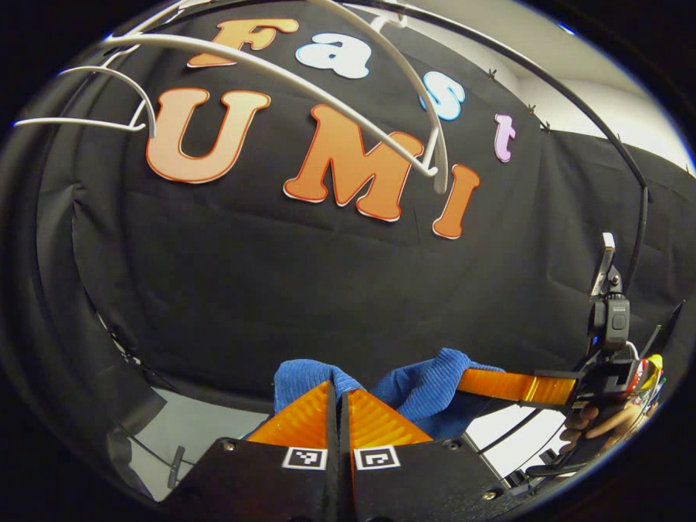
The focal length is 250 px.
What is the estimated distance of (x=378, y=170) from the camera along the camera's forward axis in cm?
64.9

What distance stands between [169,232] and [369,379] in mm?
1021

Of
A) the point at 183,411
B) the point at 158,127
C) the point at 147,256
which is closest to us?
the point at 158,127

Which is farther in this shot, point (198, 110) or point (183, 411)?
point (183, 411)

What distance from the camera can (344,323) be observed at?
826 mm

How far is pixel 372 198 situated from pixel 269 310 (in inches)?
19.56

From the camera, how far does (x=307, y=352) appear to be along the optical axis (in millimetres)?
841

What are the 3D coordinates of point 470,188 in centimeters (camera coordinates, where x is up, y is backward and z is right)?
(29.7, -78.2, 44.5)

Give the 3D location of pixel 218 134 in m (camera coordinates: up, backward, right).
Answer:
(0.362, -0.482, -0.320)

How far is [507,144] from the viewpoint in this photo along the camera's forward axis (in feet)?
2.498

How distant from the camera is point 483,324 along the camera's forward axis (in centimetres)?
94.7

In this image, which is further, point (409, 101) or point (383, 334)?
point (383, 334)

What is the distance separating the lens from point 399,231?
750 millimetres

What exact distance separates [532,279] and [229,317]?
1149 millimetres

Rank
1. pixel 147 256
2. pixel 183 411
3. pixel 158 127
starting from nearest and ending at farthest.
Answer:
pixel 158 127 < pixel 147 256 < pixel 183 411

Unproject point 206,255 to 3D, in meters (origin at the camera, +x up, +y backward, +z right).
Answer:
(0.020, -0.614, -0.396)

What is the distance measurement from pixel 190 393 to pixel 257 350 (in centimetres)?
52.9

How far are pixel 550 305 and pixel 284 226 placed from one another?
1106 millimetres

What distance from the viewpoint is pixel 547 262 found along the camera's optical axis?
0.762 m

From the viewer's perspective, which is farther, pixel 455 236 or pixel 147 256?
pixel 455 236

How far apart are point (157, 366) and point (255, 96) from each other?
1171 millimetres

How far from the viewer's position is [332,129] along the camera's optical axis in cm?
56.2

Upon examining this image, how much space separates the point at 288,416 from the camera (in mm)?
93
